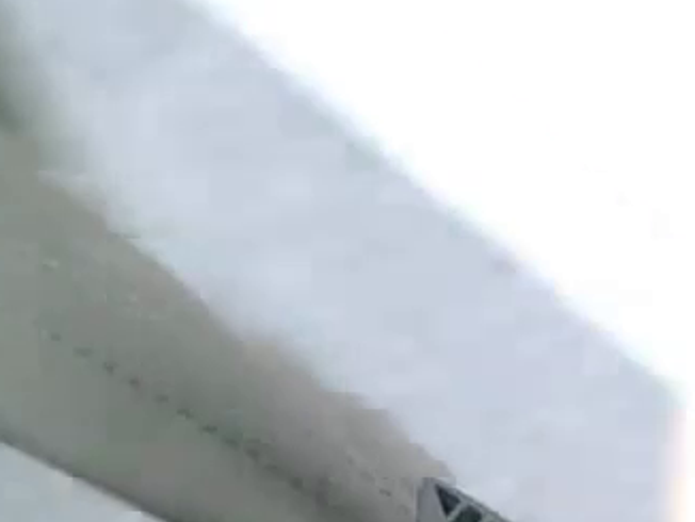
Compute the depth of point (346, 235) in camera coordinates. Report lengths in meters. About 0.546 meters.
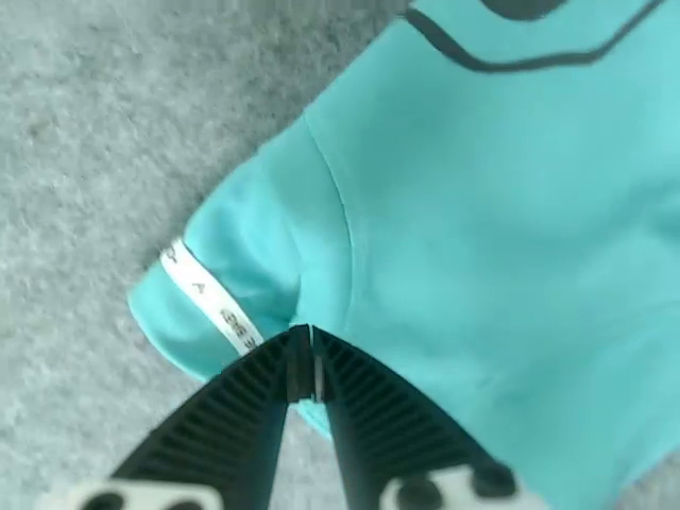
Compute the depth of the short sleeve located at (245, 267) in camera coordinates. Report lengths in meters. About 0.155 meters.
